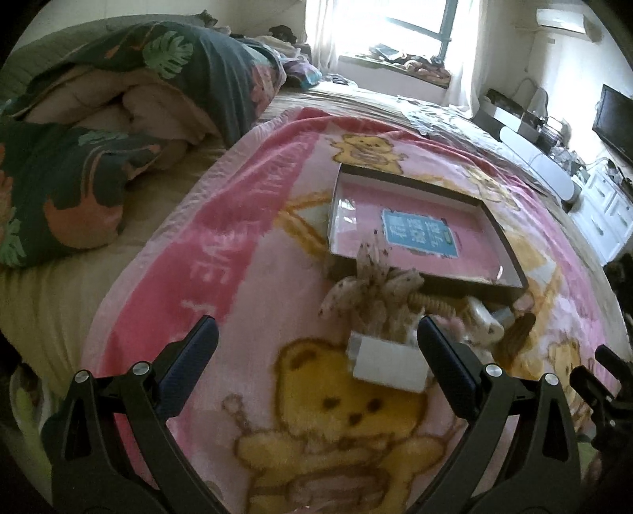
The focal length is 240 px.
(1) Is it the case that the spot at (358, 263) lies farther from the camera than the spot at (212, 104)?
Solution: no
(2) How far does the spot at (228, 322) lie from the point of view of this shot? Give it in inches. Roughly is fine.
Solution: 9 inches
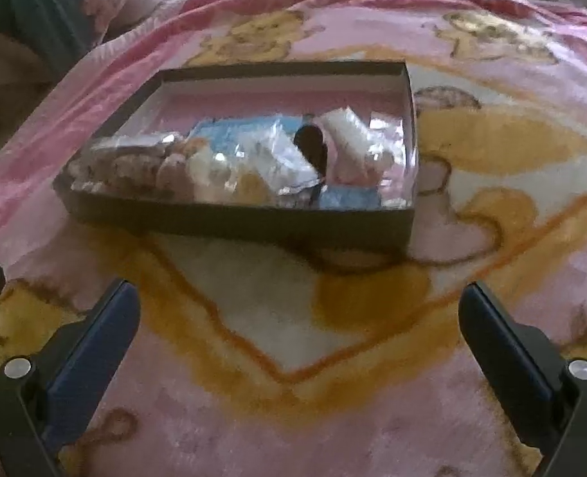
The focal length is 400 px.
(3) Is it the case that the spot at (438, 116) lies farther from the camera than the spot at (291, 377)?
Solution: yes
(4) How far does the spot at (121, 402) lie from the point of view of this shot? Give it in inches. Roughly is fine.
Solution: 8 inches
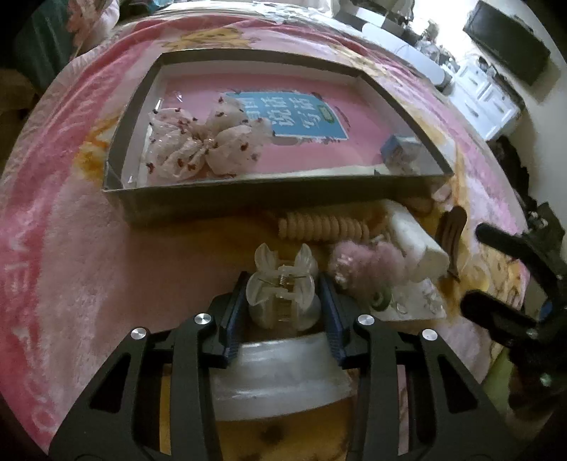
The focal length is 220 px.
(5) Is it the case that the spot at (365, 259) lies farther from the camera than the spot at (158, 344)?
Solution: yes
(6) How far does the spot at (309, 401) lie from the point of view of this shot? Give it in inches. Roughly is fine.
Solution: 3 inches
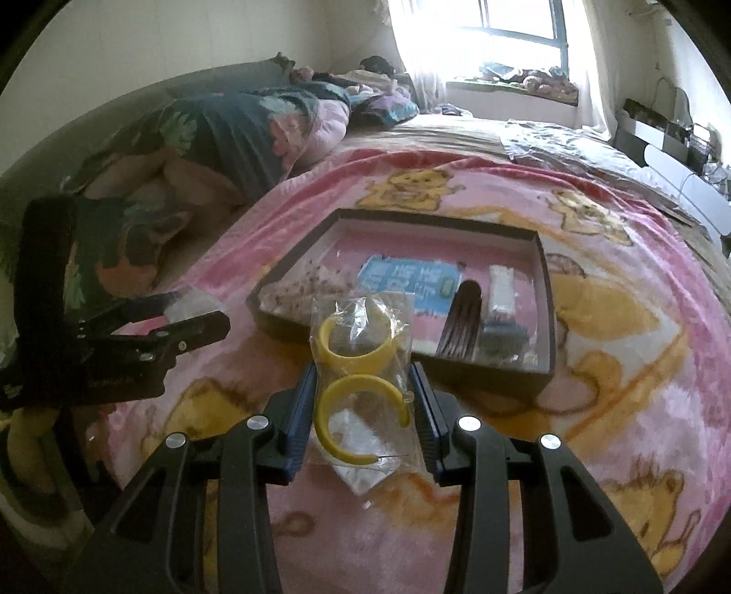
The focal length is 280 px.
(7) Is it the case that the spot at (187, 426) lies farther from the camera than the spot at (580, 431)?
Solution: yes
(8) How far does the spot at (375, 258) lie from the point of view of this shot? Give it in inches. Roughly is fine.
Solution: 15 inches
